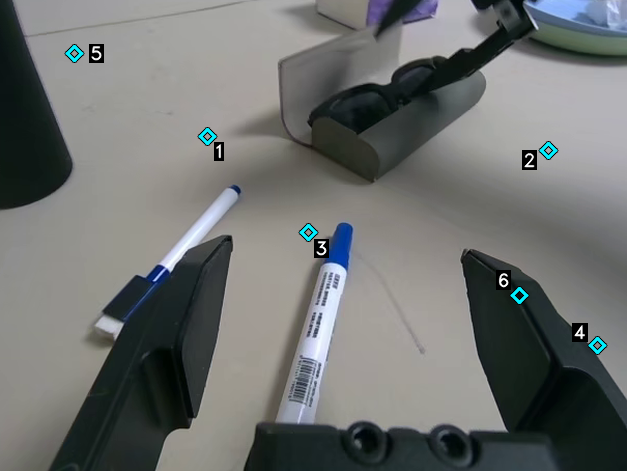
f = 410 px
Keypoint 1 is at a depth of 310 mm.
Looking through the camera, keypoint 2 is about 318 mm away.
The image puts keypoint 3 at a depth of 248 mm.
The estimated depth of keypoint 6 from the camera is 94 mm.
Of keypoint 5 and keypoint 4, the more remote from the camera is keypoint 5.
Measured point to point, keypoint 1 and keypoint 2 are 264 mm apart.
